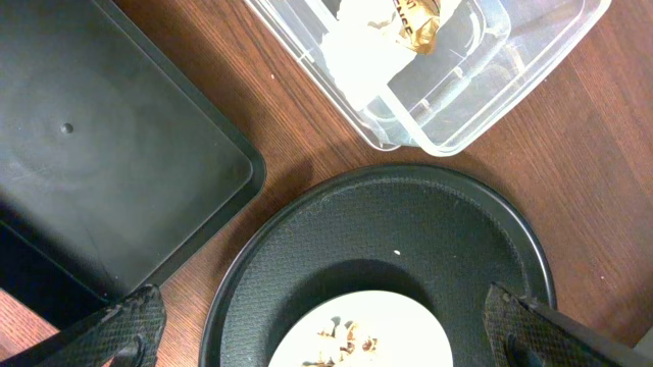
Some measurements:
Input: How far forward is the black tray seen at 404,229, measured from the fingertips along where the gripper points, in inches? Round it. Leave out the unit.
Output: 8
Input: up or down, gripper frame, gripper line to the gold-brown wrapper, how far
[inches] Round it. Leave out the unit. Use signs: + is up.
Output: +3
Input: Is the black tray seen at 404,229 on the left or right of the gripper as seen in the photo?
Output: right
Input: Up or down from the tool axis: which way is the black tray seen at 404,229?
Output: down
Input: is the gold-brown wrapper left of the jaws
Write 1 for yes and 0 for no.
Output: 0
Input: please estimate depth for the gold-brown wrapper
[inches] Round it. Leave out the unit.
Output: 10
